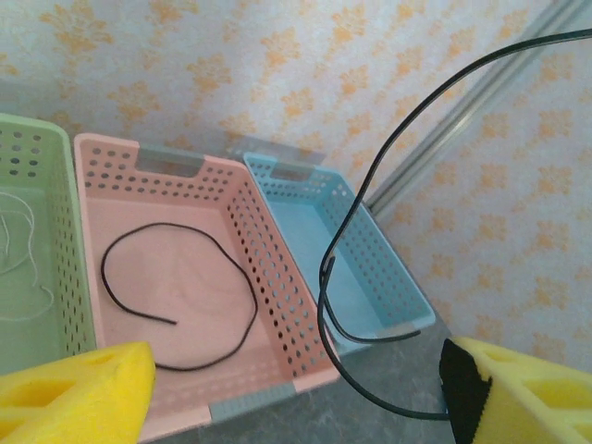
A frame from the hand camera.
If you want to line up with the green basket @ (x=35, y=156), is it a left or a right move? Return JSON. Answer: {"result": "left"}
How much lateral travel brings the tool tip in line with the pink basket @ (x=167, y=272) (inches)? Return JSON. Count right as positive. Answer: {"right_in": -5.7}
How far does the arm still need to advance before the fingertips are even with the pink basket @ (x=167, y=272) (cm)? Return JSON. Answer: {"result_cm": 27.2}
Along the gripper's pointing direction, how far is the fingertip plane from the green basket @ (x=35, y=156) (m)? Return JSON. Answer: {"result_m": 0.280}
